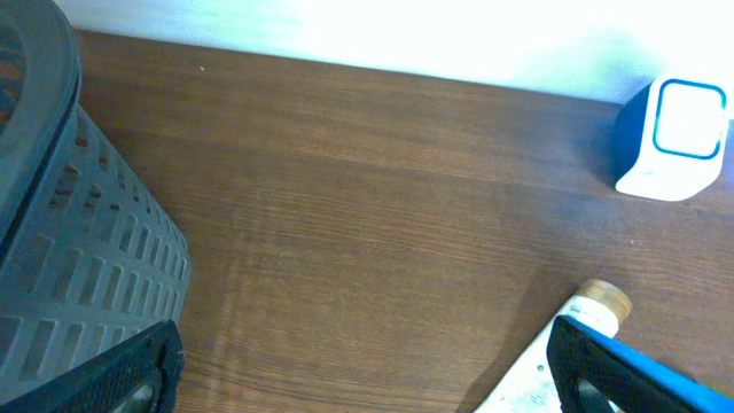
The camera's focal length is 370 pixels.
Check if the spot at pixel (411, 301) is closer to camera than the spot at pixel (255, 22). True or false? True.
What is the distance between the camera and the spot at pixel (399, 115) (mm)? 494
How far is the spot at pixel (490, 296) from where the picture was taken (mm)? 411
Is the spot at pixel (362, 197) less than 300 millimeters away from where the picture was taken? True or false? False.
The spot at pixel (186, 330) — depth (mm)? 387
